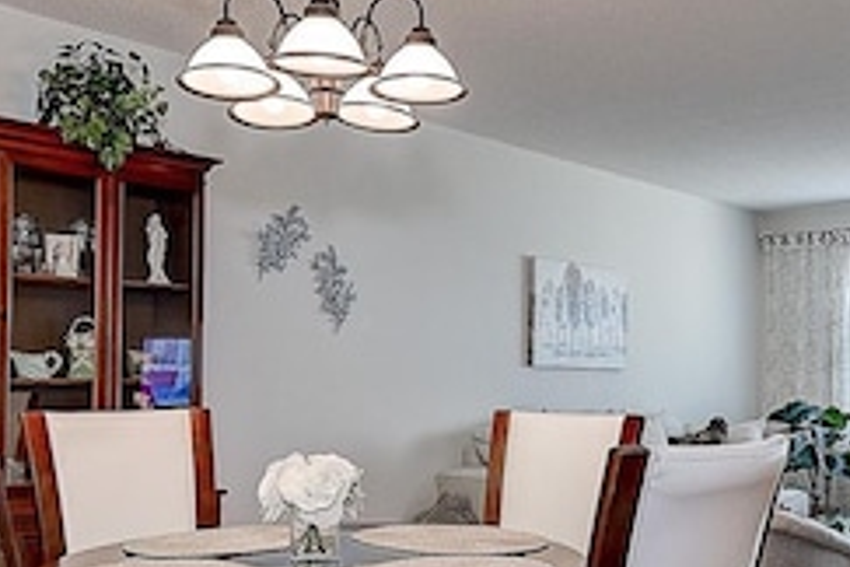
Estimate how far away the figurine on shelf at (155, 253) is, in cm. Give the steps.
Opposite edges: (156, 212), (158, 285)
Physical size ≈ 25.4 cm
Size in pixels = sqrt((158 - 156)^2 + (285 - 212)^2) = 73 px
Focal length ≈ 1140 px
Depth = focal length * physical size / size in pixels = 1140 * 25.4 / 73 = 396.7 cm
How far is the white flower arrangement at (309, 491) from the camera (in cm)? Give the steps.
Opposite edges: (256, 491), (362, 491)
Physical size ≈ 19.3 cm
Size in pixels = 362 - 256 = 106 px
Depth = focal length * physical size / size in pixels = 1140 * 19.3 / 106 = 207.6 cm
